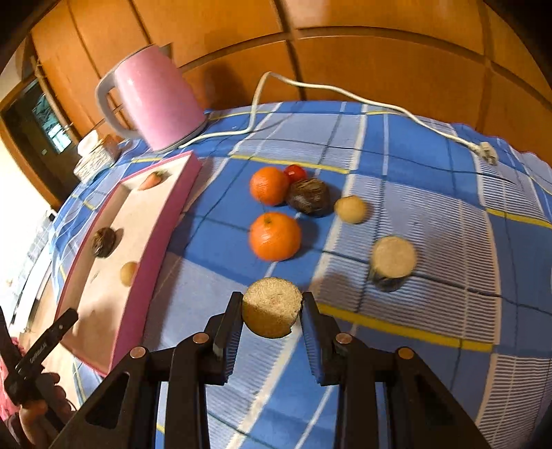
<question>What's the distance from my viewpoint to point (424, 346)?</question>
<answer>~108 mm</answer>
<question>Could you estimate how far point (187, 149) is from the camera?</question>
<answer>~353 mm</answer>
<question>200 mm: is point (193, 211) farther than that from the camera?</question>
<answer>yep</answer>
<question>Out of point (327, 345) and point (367, 165), which is closer in?</question>
<answer>point (327, 345)</answer>
<question>how far is point (392, 218) from point (327, 345) in real life</question>
<answer>~150 mm</answer>
<question>Between point (176, 159) and point (392, 218), which is at greater depth?</question>
<answer>point (176, 159)</answer>
